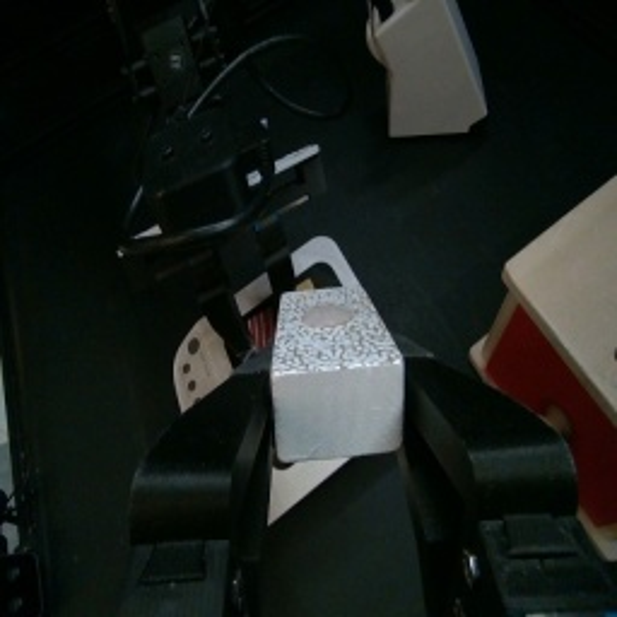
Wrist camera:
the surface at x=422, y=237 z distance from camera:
37.7 cm
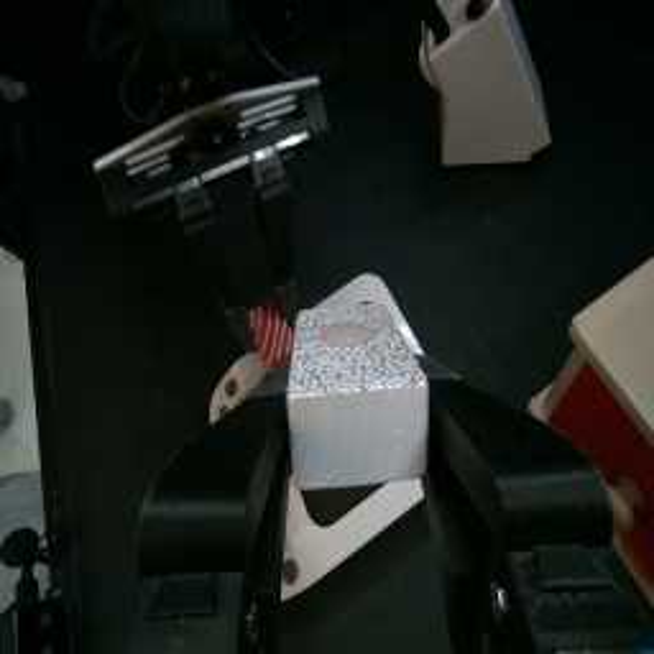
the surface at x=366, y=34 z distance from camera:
52.9 cm
